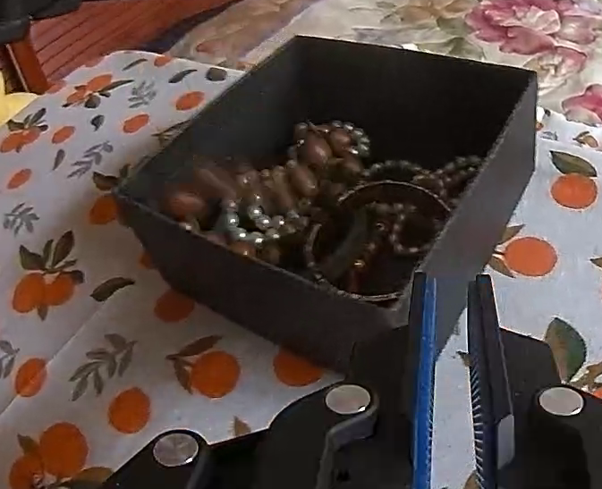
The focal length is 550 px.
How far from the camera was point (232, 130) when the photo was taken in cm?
25.0

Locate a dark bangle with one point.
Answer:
(362, 216)

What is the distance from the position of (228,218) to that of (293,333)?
0.078m

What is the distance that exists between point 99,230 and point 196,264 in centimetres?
11.7

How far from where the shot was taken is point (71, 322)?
249 mm

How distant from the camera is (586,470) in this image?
0.201ft

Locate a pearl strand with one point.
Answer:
(250, 221)

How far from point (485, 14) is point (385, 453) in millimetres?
1043

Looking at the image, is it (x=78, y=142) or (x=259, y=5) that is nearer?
(x=78, y=142)

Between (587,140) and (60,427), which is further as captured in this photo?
(587,140)

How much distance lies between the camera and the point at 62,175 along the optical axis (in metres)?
0.339

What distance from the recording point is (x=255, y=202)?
25.2cm

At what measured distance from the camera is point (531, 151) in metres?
0.217

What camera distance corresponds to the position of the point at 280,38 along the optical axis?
94.8 centimetres

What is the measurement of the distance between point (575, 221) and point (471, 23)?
33.29 inches

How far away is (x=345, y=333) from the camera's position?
16.5 cm

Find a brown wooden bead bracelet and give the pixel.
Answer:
[309,163]

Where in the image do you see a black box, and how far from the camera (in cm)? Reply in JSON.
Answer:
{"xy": [273, 283], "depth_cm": 16.8}

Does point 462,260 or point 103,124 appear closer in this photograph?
point 462,260

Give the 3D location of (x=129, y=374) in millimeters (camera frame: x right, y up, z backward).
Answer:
(-74, -55, -221)

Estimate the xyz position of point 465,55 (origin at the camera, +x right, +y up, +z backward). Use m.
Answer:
(0.268, 0.314, -0.850)
